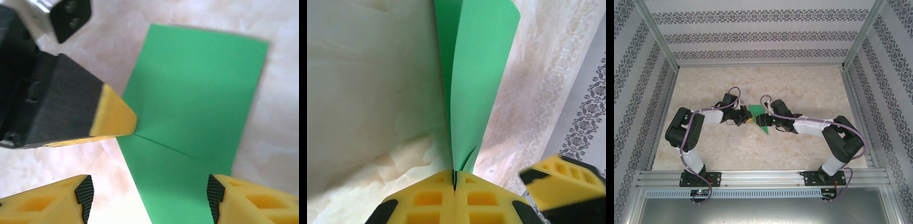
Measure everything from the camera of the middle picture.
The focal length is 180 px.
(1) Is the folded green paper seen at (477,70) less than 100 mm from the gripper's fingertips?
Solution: yes
